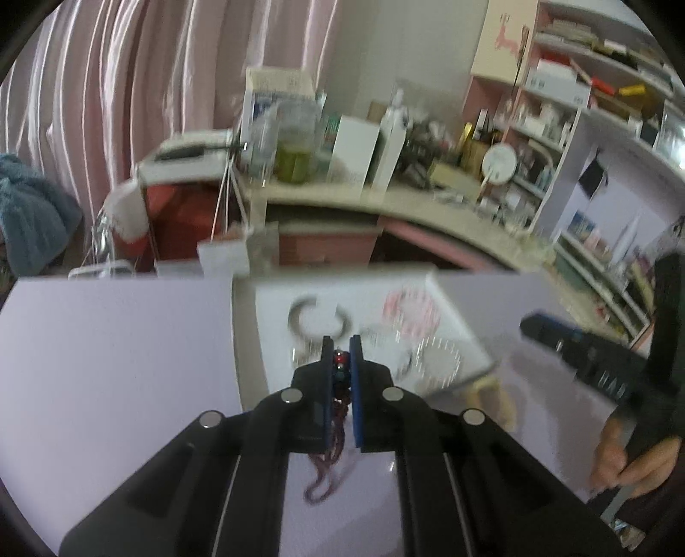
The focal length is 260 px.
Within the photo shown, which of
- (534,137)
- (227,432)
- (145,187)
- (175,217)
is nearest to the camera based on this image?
(227,432)

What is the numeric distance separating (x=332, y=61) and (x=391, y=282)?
0.833 meters

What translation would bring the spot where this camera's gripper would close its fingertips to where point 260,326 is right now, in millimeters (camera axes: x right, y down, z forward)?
(-89, 16, 150)

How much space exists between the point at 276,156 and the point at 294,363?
51.8cm

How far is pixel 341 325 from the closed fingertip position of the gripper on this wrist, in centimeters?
17.7

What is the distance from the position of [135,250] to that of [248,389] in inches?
21.23

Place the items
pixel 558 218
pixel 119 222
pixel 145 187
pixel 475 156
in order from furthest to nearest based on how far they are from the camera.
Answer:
1. pixel 475 156
2. pixel 558 218
3. pixel 145 187
4. pixel 119 222

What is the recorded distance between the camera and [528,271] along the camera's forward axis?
60.0 cm

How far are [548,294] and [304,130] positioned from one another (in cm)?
74.3

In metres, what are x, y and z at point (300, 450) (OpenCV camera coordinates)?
(-0.011, 0.047, 0.062)

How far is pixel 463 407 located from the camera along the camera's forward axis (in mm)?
249

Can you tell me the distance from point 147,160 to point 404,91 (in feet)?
2.984

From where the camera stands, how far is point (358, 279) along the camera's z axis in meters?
0.365

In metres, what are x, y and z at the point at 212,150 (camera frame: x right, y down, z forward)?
(-0.292, -0.293, 0.491)

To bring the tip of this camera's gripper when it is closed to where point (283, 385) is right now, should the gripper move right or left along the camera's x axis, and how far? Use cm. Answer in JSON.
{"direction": "left", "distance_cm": 5.5}

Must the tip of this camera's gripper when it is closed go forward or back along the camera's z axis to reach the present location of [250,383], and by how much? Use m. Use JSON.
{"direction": "forward", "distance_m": 0.092}

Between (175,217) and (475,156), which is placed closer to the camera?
(175,217)

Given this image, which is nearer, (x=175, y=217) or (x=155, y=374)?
(x=155, y=374)

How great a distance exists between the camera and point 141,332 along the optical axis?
22.7 cm

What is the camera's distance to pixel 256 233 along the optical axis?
1.856 feet

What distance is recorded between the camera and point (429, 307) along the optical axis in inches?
14.18

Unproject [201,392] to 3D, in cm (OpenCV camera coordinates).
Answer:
(-13.1, 10.5, 20.5)

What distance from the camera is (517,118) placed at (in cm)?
71.4

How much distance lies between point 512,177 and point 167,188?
1155mm

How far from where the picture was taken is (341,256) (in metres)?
0.779

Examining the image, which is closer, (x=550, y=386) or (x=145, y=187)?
(x=550, y=386)

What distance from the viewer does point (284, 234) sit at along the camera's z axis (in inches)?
25.84
